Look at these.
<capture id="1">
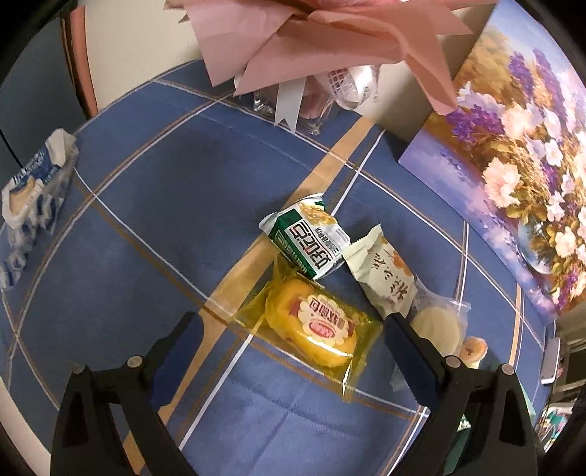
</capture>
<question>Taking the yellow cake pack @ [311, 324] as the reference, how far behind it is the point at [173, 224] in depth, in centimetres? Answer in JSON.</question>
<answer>{"value_cm": 5}</answer>
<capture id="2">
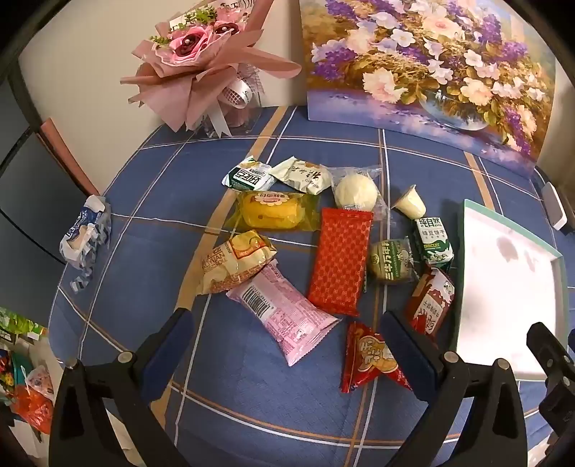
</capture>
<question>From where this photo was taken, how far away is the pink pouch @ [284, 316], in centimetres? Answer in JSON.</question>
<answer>{"value_cm": 19}</answer>
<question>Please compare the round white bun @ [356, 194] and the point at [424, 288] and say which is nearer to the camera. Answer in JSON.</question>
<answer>{"value": "point at [424, 288]"}</answer>
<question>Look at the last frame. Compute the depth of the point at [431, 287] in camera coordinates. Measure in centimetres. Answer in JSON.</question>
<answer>{"value_cm": 18}</answer>
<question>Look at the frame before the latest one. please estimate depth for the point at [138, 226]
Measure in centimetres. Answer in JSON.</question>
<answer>{"value_cm": 18}</answer>
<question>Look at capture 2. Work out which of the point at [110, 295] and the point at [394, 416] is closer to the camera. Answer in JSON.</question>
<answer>{"value": "point at [394, 416]"}</answer>
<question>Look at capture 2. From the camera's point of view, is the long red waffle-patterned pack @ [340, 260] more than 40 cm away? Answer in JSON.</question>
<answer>{"value": false}</answer>
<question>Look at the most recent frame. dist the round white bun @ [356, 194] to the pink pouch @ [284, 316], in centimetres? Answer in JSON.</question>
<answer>{"value_cm": 16}</answer>
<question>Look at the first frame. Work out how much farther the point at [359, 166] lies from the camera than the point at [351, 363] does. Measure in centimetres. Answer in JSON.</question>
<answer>{"value_cm": 11}</answer>
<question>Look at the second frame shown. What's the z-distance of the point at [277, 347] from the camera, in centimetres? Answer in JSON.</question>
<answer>{"value_cm": 21}</answer>
